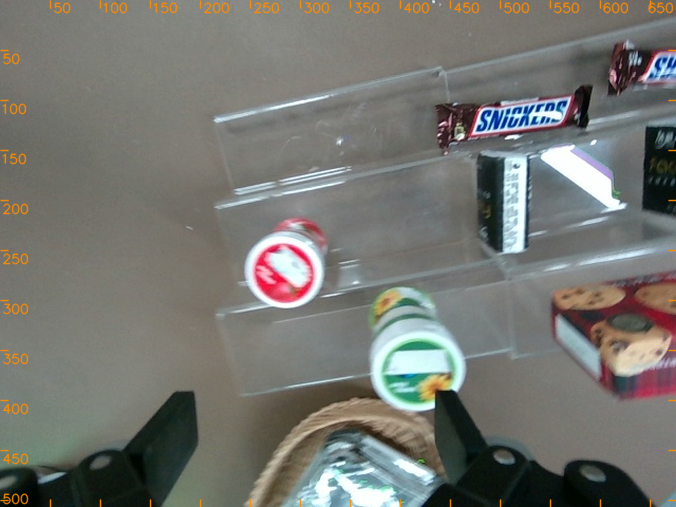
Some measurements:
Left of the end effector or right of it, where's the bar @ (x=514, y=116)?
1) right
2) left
1
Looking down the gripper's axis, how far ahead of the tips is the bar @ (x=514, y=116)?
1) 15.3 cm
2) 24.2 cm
2
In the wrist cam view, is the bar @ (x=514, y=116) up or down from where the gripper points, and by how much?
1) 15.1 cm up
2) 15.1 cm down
1
